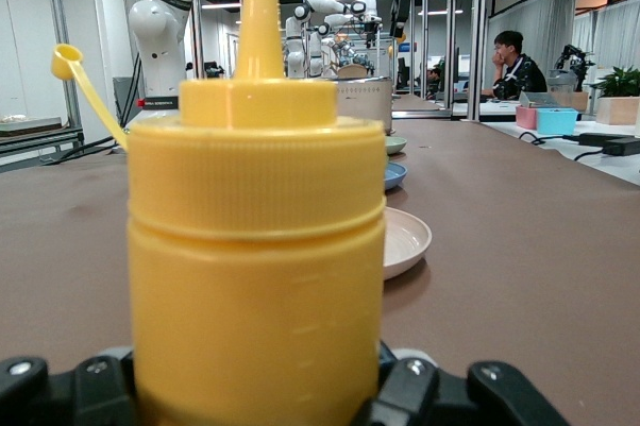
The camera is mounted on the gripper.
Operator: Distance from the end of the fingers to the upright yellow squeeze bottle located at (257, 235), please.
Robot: 10.0cm.
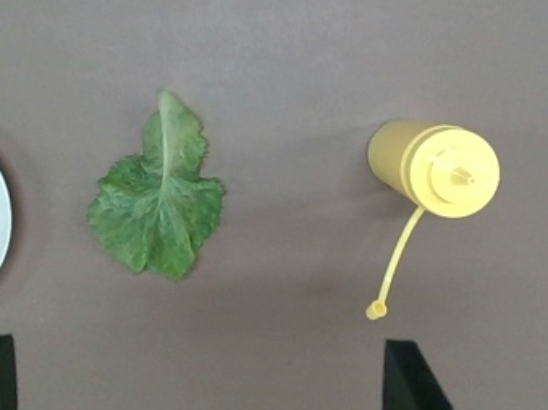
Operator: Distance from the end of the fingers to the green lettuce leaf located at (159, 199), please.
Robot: 42.4cm.
